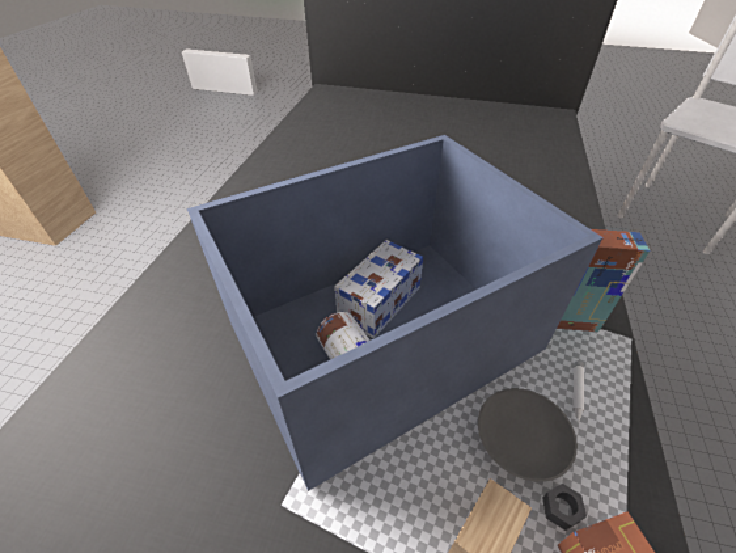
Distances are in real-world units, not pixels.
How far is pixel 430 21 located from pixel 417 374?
3.757 ft

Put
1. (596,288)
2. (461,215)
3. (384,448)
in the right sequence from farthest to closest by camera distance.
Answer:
1. (461,215)
2. (596,288)
3. (384,448)

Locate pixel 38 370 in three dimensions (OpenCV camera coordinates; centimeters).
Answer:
(-108.5, 30.9, 138.1)

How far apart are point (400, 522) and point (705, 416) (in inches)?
50.47

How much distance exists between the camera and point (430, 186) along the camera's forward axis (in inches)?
27.47

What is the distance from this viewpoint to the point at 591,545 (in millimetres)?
393

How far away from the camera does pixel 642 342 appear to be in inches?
56.52

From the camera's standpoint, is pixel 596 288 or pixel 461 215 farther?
pixel 461 215

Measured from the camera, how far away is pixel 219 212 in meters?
0.529

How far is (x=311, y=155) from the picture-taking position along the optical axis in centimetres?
106.1

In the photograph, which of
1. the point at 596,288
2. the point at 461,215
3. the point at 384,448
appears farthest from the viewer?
the point at 461,215

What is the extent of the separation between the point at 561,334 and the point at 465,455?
0.866 feet

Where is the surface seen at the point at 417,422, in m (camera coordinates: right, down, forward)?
(0.064, 0.190, 0.530)

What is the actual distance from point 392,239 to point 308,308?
0.191 meters

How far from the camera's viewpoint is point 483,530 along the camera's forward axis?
0.403 m

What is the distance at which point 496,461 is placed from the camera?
1.576 ft

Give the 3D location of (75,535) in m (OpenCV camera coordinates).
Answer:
(-0.322, 0.285, 0.456)

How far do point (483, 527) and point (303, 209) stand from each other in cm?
44.7

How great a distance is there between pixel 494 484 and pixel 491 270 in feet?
1.077

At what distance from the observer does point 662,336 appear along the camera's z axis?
1.455m

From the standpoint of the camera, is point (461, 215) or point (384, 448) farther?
point (461, 215)

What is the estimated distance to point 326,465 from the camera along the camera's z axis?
46.5 cm
